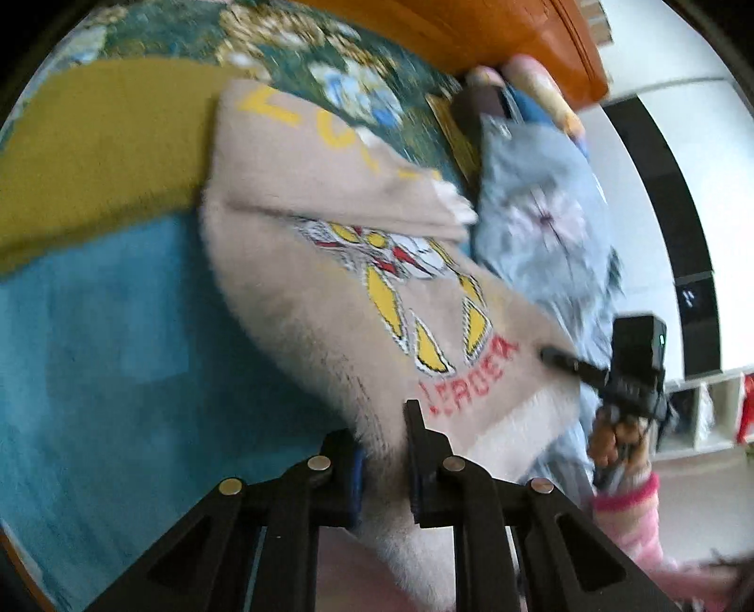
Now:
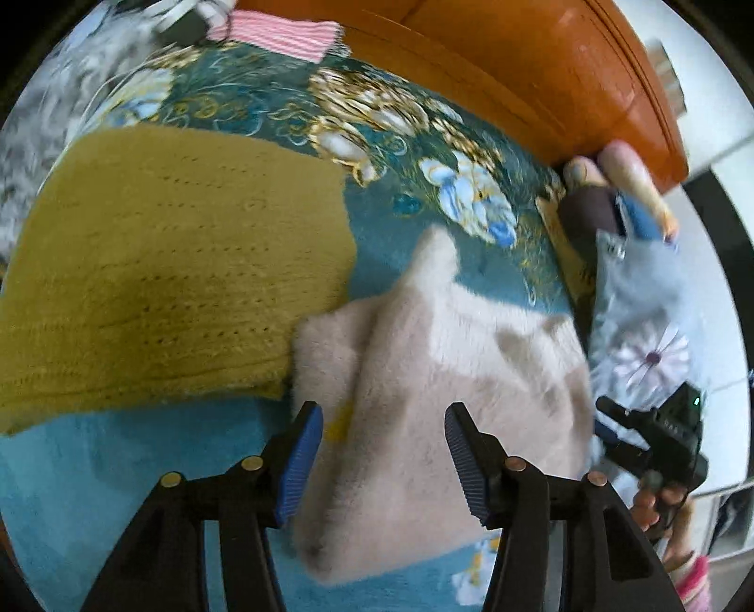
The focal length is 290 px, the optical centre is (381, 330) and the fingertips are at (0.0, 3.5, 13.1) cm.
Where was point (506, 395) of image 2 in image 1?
[386, 223]
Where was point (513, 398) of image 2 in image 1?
[393, 226]
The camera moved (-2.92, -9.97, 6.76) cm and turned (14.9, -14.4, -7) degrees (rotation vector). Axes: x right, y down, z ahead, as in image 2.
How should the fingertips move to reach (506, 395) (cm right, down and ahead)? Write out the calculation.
Match in image 1: (386, 223)
Lens distortion: too large to triangulate
Depth by eye ≈ 24.3 cm
Right of the camera ≈ 11.5 cm
Down from the camera ≈ 6.0 cm
Offset = (right, down, depth) − fingertips = (11.5, 6.0, 24.3) − (0.0, 3.5, 13.1) = (11.5, 2.5, 11.2) cm
If I closed now, would that point be between the fingertips? no
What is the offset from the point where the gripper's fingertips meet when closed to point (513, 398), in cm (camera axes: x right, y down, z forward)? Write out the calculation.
Match in image 1: (393, 226)
Lens distortion: too large to triangulate
Depth by eye ≈ 24.5 cm
Right of the camera ≈ 12.4 cm
Down from the camera ≈ 6.4 cm
Offset = (right, down, depth) − fingertips = (12.4, 6.4, 24.5) − (0.0, 3.5, 13.1) = (12.4, 2.9, 11.4) cm
If I closed now, would that point be between the fingertips? no
